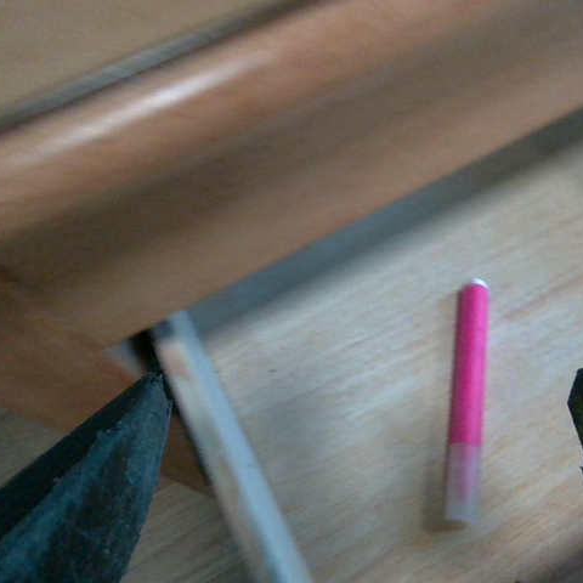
### Estimate the camera's range to the pink marker. Tell me briefly.
Roughly 24.1 cm.

### Can you estimate how long the pink marker is? Tell me briefly.
Probably 12.9 cm.

### Can you estimate how wide the pink marker actually is? Tell me briefly.
Somewhere near 1.6 cm.

